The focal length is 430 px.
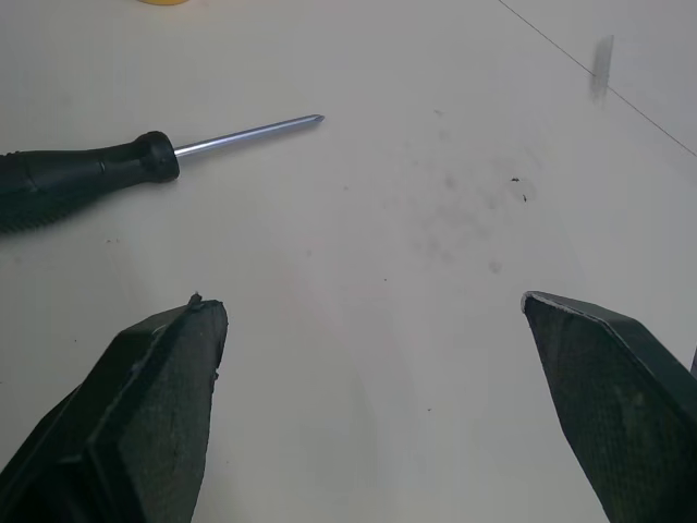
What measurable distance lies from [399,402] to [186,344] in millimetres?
118

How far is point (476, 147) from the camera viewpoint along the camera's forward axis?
0.801 ft

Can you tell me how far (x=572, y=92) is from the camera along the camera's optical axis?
28.9 cm

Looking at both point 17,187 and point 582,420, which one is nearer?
point 582,420

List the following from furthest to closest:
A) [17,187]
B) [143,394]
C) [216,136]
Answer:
[216,136]
[17,187]
[143,394]

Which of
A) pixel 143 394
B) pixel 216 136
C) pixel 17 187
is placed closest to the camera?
pixel 143 394

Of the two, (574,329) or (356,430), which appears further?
(356,430)

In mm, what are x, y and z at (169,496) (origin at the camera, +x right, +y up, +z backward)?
(-28, -36, -65)

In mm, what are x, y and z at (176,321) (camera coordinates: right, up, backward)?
(-31, -10, -77)

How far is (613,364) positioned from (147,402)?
0.071 m

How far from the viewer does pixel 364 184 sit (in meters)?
0.213

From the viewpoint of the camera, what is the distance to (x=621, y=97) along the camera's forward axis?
11.96 inches

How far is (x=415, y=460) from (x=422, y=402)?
22mm

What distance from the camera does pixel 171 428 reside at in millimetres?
67

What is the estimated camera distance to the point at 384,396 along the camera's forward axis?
17.4 centimetres

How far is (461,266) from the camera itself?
214 mm

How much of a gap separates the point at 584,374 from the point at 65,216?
0.180 m

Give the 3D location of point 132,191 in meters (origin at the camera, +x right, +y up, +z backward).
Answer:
(-0.090, 0.030, -0.176)

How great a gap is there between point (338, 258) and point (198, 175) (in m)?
0.071

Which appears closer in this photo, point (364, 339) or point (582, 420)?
point (582, 420)

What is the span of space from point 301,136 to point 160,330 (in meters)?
0.156

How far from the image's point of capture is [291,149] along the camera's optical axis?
0.206 m

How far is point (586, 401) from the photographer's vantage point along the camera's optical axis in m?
0.075
